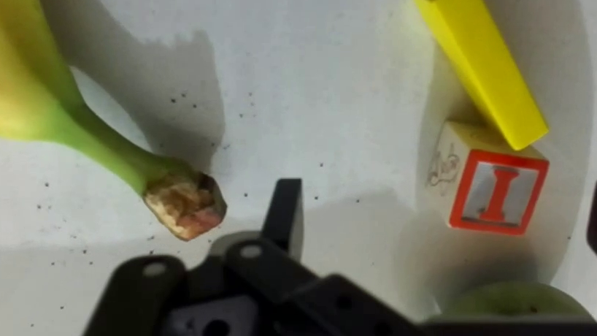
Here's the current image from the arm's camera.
Along the optical axis, what's the offset from the spot at pixel (228, 38) to the spot at pixel (367, 208), in centimetres? Answer in JSON.

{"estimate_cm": 3}

Out of the yellow block at pixel (482, 60) and the spot at pixel (397, 158), which one is the farther away? Answer in JSON.

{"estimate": "spot at pixel (397, 158)"}

At what distance from the camera does the green round fruit at pixel (515, 302) appear, in centimetres? Answer in JSON.

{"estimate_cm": 20}

Depth estimate for the spot at pixel (555, 271), please. (in centimetres) Answer in JSON.

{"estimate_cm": 23}

Pick the farther one: the spot at pixel (319, 61) or the spot at pixel (216, 300). Answer in JSON.

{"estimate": "spot at pixel (319, 61)"}

